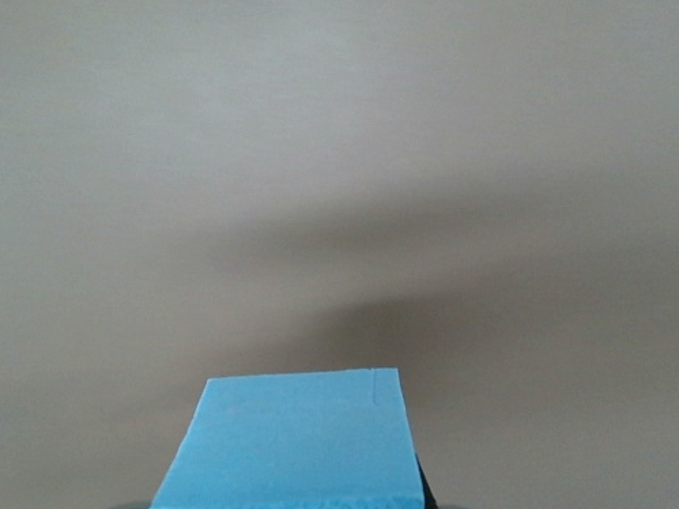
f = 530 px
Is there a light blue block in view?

Yes

